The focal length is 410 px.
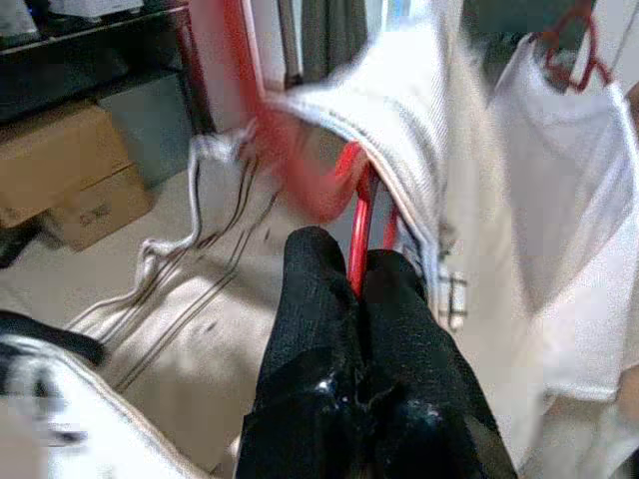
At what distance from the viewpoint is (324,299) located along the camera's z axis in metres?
0.068

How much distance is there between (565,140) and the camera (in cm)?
39.9

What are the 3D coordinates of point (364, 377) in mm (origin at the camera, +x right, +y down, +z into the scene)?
(7, 21, 59)

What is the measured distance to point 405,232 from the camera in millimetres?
107

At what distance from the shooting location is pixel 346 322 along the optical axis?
64 millimetres

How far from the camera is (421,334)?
0.212 feet

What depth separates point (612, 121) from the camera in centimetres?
34.6

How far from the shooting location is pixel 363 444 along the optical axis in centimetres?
5.8

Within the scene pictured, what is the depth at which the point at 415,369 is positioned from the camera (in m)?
0.059

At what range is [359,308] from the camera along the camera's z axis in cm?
7.2

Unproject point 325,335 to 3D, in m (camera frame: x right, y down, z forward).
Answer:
(0.001, 0.015, 0.062)

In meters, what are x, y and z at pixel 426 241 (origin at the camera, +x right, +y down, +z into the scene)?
(0.029, 0.002, 0.106)
